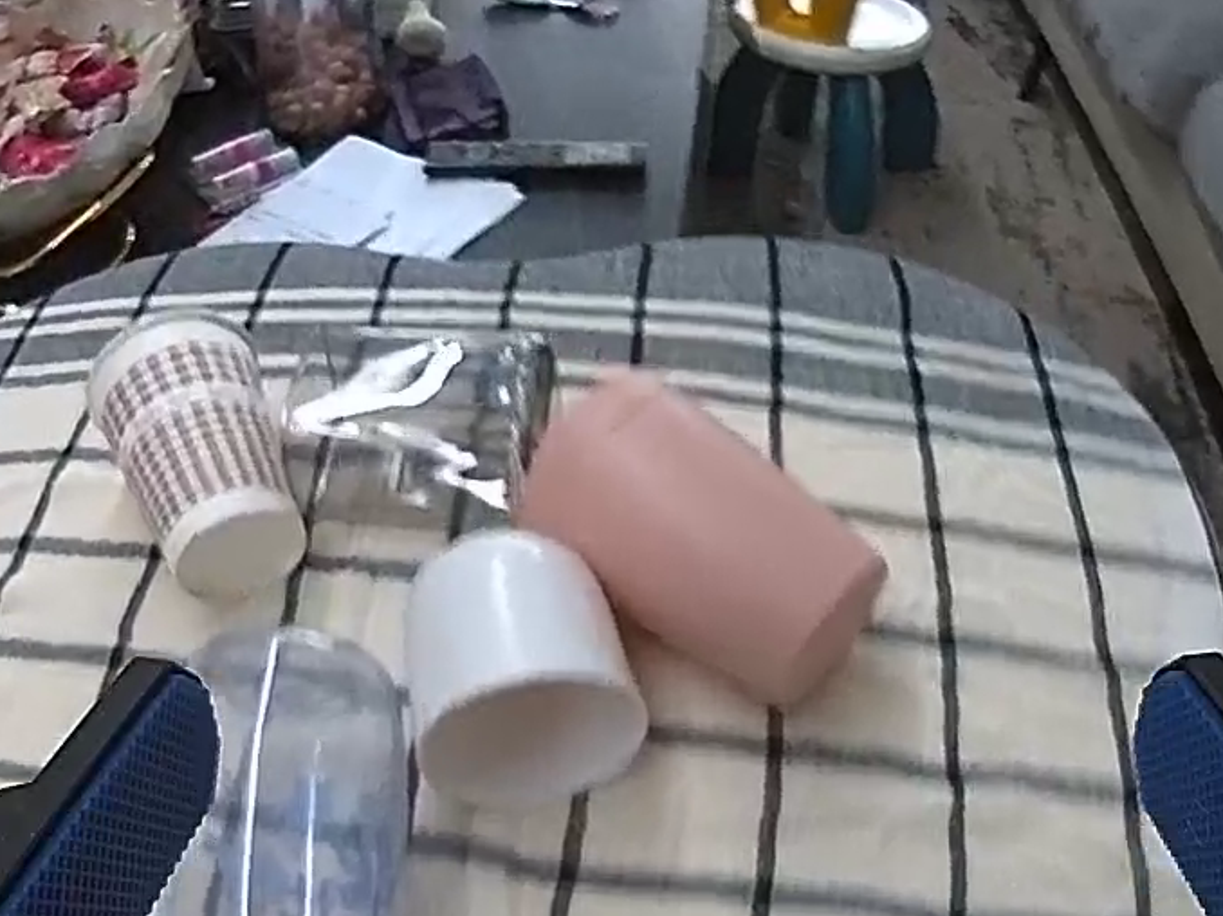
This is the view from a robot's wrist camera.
Question: Working up from the photo's lower edge, would the patterned paper cup near 190,455 be met sooner than the white cup near 516,669?
Answer: No.

Question: If this shot were printed on clear film and looked at from the front, would the patterned paper cup near 190,455 appear on the left or right of the yellow-eared stool near 819,29?
Answer: Left.

Question: If the pink cup near 702,532's image x-coordinate (increasing rightward) were mistakenly reported using the patterned paper cup near 190,455's, would the value be too large or too small?
Answer: Too small.

Question: Suppose the robot is aiming for the white cup near 516,669 but is positioned above the yellow-eared stool near 819,29 by mistake. To fix this, should it move right or left?
Answer: Left.

Question: Along the camera's left-right direction, which way would the white cup near 516,669 have to move to get closer to the pink cup near 702,532: left or right?
Answer: Right.

Question: Should the photographer's focus distance for the yellow-eared stool near 819,29 be set farther or nearer compared with that for the white cup near 516,669?
Answer: Farther.

